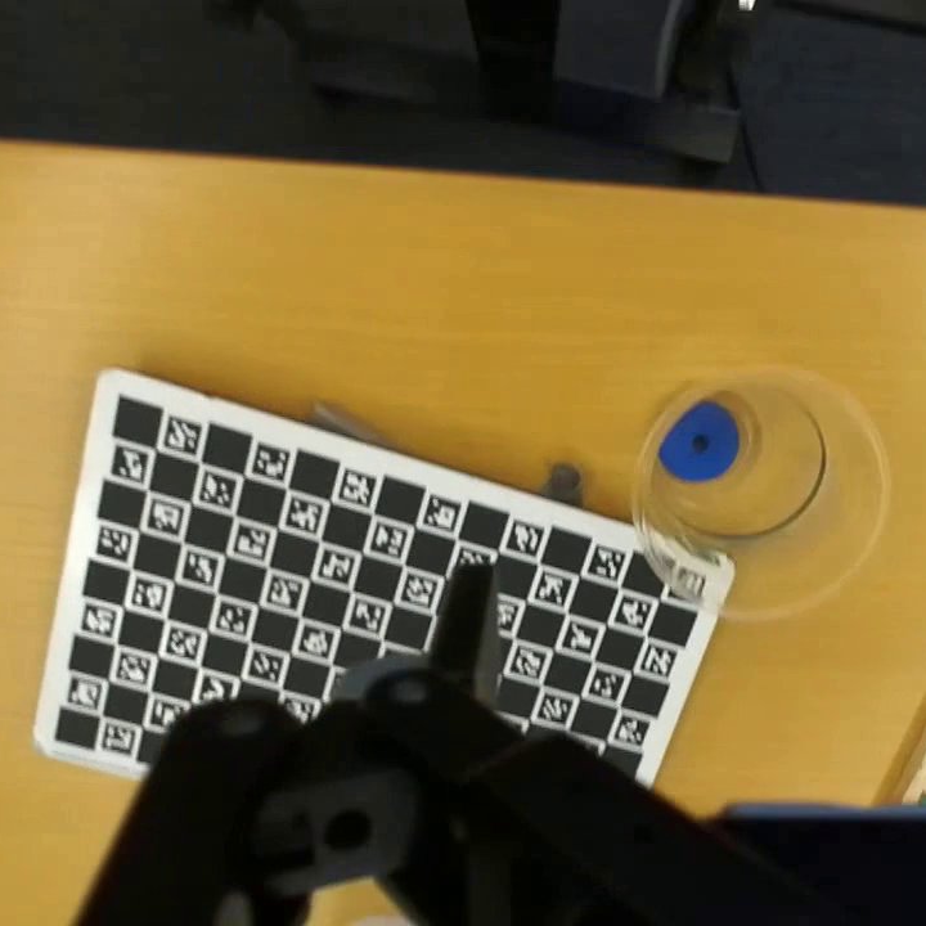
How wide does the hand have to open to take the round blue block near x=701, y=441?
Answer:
~3.9 centimeters.
